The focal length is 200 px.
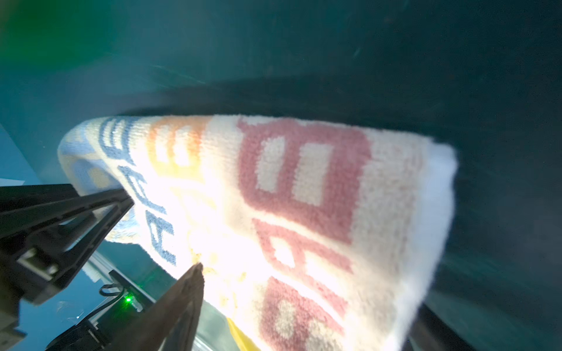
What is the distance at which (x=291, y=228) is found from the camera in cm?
8.0

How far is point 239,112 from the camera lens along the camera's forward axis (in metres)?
0.095

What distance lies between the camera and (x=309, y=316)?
0.308 feet

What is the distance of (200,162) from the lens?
0.092 m

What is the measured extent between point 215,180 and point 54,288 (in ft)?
0.505

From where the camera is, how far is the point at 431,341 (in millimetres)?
57

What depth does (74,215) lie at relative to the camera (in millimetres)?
139

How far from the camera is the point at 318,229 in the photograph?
0.072 meters

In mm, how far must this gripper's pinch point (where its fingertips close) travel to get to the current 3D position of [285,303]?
17

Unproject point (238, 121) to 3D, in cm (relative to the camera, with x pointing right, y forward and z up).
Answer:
(-1.9, 8.6, 1.7)

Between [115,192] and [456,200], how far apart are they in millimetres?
216

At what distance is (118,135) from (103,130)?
20mm

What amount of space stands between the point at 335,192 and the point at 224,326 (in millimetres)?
259

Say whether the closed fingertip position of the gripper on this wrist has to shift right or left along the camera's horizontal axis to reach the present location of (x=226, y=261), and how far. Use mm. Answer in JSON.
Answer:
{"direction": "left", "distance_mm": 32}

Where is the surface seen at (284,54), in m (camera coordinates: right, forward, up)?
(0.001, 0.074, 0.038)

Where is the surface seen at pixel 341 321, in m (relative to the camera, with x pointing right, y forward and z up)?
(0.025, 0.084, -0.063)

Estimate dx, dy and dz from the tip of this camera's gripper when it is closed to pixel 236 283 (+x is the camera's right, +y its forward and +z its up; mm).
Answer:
(-27, 24, -17)

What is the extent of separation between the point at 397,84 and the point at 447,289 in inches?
3.22

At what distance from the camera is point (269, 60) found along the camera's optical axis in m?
0.078

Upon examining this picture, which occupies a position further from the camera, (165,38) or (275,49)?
(165,38)

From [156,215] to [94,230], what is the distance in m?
0.052

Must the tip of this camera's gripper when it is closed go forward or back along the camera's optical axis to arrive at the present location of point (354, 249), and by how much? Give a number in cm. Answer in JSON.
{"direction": "back", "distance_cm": 2.6}

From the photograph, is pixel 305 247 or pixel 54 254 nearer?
pixel 305 247

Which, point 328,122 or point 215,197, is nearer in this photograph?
point 328,122

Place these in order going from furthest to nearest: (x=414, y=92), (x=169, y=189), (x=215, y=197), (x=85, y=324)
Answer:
(x=85, y=324) > (x=169, y=189) > (x=215, y=197) > (x=414, y=92)

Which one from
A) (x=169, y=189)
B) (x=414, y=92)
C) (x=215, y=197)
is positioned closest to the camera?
(x=414, y=92)

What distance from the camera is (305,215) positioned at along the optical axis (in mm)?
73
